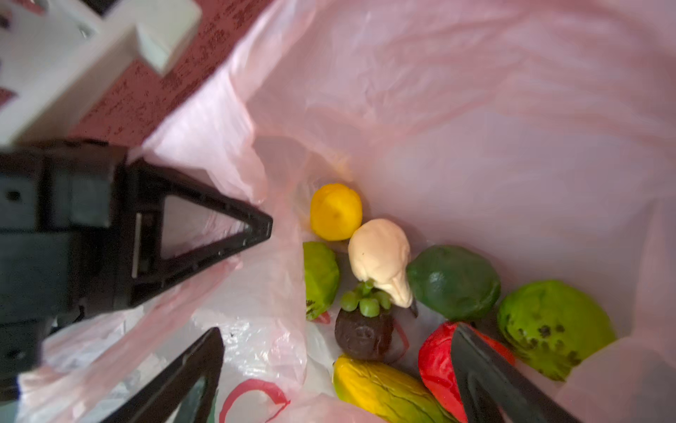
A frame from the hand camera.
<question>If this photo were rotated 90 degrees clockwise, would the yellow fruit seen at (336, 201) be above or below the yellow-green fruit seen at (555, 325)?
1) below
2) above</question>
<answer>2)</answer>
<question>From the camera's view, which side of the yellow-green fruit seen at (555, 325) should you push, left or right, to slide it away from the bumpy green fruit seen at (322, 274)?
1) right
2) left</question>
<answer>2)</answer>
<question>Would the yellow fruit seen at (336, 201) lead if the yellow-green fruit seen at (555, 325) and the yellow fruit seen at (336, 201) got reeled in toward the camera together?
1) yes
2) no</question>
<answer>2)</answer>
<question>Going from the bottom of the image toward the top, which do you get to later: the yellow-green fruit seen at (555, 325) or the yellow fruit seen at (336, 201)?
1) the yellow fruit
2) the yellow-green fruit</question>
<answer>1)</answer>
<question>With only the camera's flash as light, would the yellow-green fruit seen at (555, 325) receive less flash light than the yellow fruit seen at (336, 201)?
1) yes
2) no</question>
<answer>2)</answer>
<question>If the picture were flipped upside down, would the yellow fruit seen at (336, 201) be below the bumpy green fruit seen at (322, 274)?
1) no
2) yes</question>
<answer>2)</answer>
